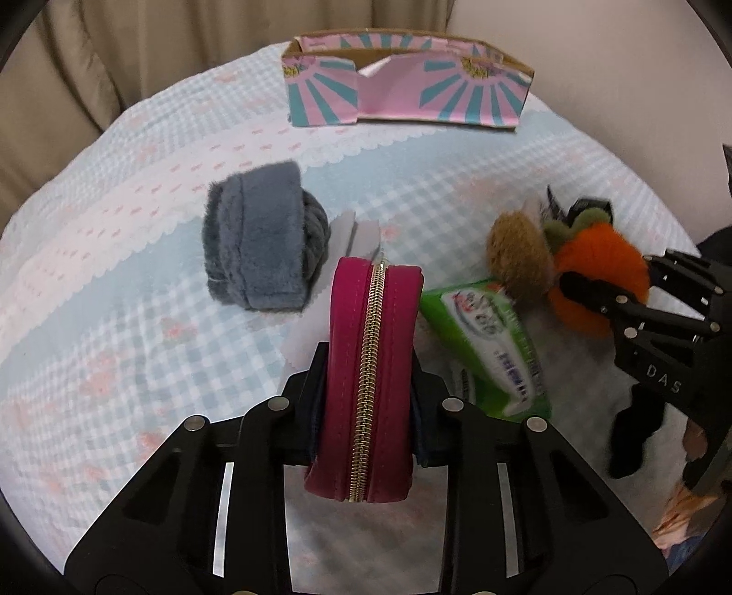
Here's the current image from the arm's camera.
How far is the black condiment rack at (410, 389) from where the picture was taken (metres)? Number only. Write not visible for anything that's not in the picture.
not visible
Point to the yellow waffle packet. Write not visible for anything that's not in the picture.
not visible
At which pixel can you see a rolled grey fuzzy cloth, and how far away, in metres? Write not visible for anything that's not in the picture.
(261, 238), 0.150 m
